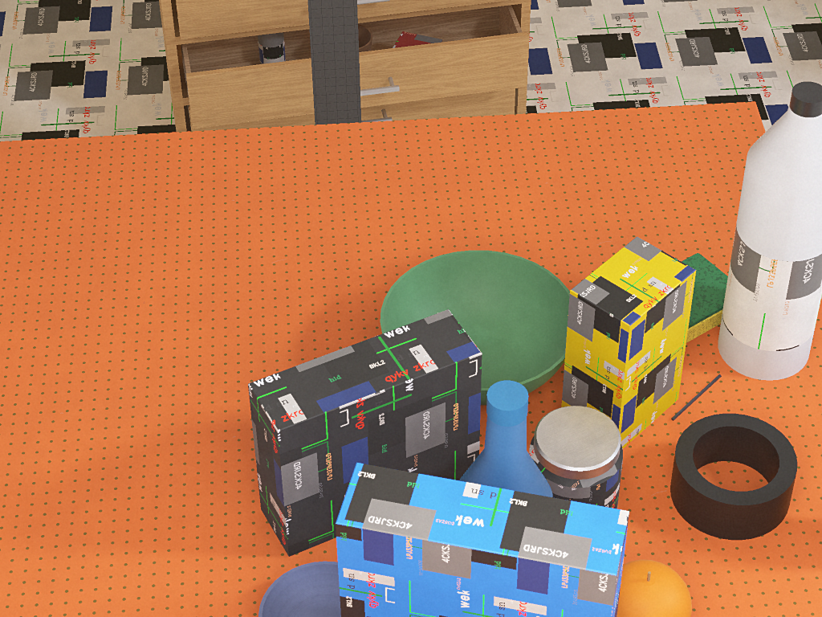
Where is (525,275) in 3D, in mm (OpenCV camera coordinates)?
(111, -32, 1768)

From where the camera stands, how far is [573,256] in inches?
73.30

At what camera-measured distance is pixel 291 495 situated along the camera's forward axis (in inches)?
60.46

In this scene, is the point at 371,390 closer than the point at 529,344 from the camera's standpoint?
Yes

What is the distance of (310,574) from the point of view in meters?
1.552

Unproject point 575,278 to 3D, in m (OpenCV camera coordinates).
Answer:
(0.166, -0.030, 1.839)

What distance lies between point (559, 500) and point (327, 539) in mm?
384

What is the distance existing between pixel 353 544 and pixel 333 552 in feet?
1.093

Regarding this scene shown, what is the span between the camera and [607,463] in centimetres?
153.5

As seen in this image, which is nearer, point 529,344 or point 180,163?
point 529,344

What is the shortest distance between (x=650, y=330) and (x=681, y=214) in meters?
0.345

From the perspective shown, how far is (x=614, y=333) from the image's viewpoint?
61.91 inches

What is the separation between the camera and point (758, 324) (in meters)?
1.689

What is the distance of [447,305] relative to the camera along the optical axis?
70.14 inches

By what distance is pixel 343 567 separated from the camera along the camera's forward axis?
128.7 cm

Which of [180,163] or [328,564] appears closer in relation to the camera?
[328,564]

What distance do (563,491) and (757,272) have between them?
0.928 feet

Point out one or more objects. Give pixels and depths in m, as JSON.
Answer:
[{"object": "bottle", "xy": [778, 247], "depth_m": 1.618}]
